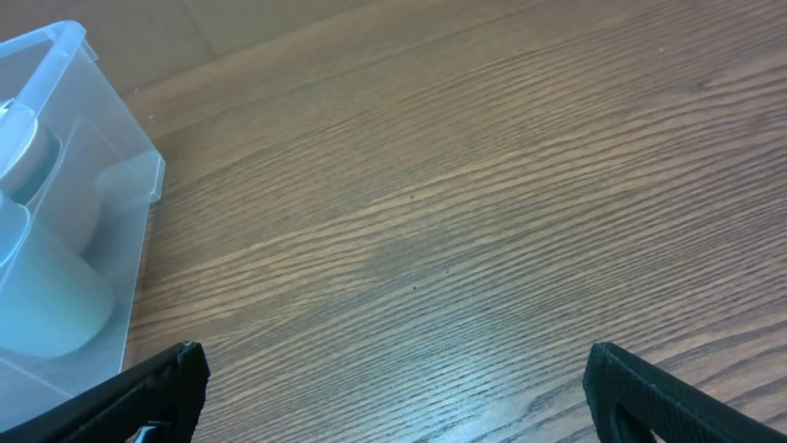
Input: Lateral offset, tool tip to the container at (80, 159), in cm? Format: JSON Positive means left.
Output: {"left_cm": 21.9}
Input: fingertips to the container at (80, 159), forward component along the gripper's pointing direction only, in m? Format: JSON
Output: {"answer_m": 0.197}
